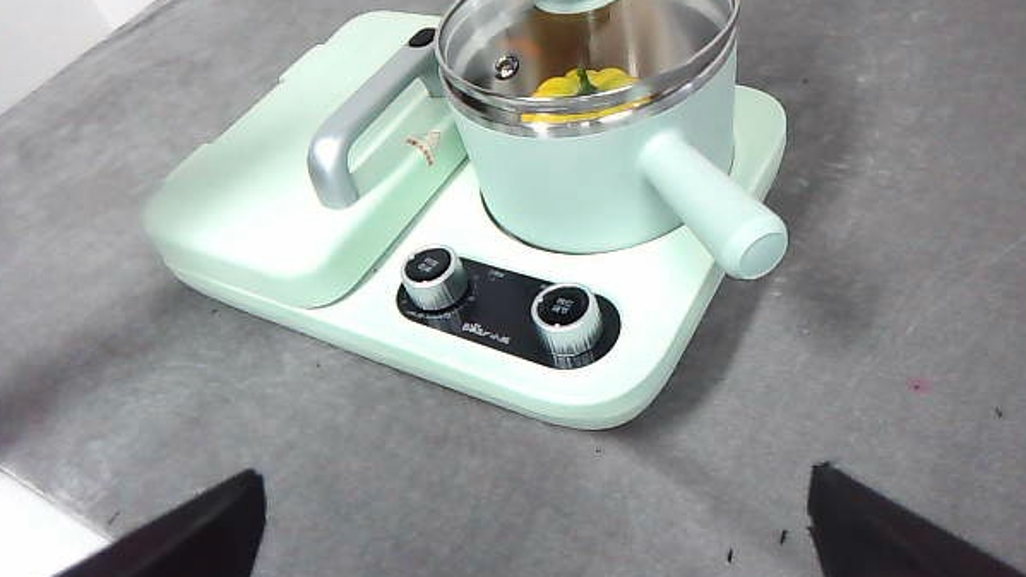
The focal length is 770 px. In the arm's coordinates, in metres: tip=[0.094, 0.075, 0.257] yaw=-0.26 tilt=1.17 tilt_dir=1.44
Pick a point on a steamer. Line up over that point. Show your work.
Steamer: at (591, 175)
Where the gripper would land: below the image
Offset right in the image ≈ -0.006 m
Offset up in the image ≈ 0.249 m
Image right, in the arm's axes = (cos(yaw), sin(yaw)) = (cos(-0.26), sin(-0.26)) = (0.966, -0.257)
Image up, in the arm's axes = (-sin(yaw), cos(yaw)) = (0.257, 0.966)
Move = offset right * image right + offset up * image up = -0.006 * (0.966, -0.257) + 0.249 * (0.257, 0.966) = (0.058, 0.242) m
Goal = tip + move = (0.094, 0.075) + (0.058, 0.242) = (0.152, 0.317) m
Distance to move = sqrt(0.058^2 + 0.242^2) = 0.249 m
Lined up before the move (within 0.02 m)? 0.249 >= 0.02, so no
